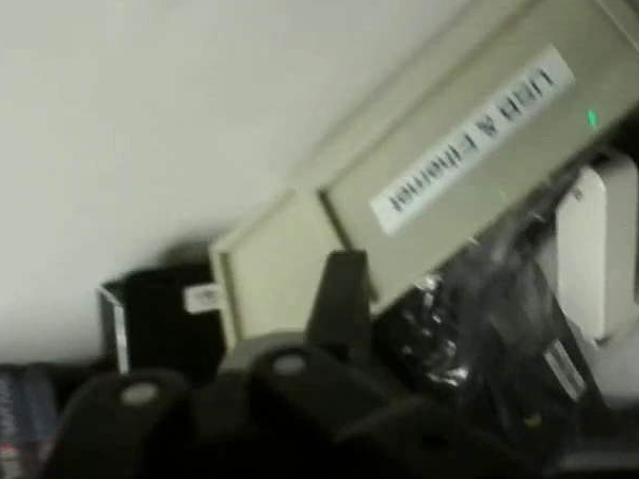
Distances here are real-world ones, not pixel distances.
For the log: distance between the spot at pixel (617,157) and the spot at pixel (225,411)? Reply in plain English. Straight-line distance, the spot at pixel (617,157) to the spot at pixel (225,411): 20.0 cm.
Give the depth of the spot at pixel (473,228) relative to the camera. Use a full sentence. The range from the camera to the spot at pixel (473,228) is 21.0 cm.
is the spot at pixel (225,411) further away than 30 cm from cam Nope
How far from the camera would you say the spot at pixel (176,61) is? Use a full sentence. The depth of the spot at pixel (176,61) is 25.9 cm.
Tell me how far into the scene the spot at pixel (617,157) sits, measured from the camera. Use a full sentence. From the viewpoint of this photo, the spot at pixel (617,157) is 26.6 cm away.
